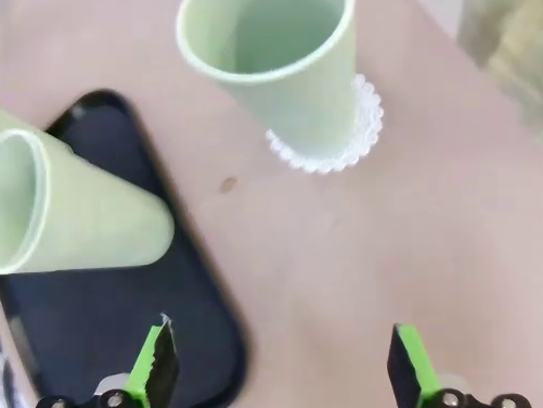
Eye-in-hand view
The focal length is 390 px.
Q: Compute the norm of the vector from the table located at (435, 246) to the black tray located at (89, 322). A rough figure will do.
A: 32 cm.
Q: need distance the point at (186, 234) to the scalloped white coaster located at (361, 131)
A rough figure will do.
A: 17 cm.
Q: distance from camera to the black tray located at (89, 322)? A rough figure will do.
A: 35 cm.
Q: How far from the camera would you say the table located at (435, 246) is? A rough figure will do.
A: 28 cm.
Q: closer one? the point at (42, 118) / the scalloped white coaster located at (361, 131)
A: The scalloped white coaster located at (361, 131).
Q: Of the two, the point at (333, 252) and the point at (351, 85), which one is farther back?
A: The point at (333, 252).
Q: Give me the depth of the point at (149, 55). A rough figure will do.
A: 38 cm.
